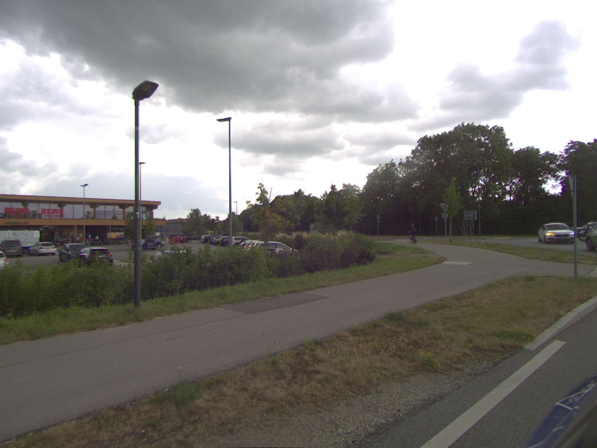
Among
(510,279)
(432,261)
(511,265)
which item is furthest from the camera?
(432,261)

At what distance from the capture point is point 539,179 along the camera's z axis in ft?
190

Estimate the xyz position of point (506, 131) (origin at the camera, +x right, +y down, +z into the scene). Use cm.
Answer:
(2949, -1272, 5521)

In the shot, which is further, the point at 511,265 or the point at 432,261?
the point at 432,261

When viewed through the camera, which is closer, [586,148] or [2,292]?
[2,292]

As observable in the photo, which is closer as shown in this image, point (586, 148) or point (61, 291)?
point (61, 291)

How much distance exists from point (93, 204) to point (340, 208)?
54.4 metres

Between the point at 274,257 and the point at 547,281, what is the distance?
8.68 metres

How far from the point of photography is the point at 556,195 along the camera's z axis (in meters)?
55.5

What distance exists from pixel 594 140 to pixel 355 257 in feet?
175

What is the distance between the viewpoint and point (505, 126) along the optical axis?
5651cm

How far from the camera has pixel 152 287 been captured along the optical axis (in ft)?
35.5

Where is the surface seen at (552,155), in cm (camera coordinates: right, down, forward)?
(3700, -966, 5717)

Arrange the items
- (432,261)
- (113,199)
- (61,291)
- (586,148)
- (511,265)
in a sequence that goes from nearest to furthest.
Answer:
(61,291) → (511,265) → (432,261) → (586,148) → (113,199)

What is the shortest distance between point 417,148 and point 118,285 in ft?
189

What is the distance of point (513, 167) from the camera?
54.9m

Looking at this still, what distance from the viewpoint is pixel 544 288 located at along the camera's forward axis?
27.2 ft

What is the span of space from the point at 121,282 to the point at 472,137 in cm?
5741

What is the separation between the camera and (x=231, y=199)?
1953cm

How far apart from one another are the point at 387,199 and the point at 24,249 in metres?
55.8

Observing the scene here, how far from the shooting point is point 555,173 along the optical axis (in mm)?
60376

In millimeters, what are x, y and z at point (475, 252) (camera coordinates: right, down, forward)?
(8670, 1378, 19047)

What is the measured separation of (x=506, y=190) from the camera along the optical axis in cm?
5995
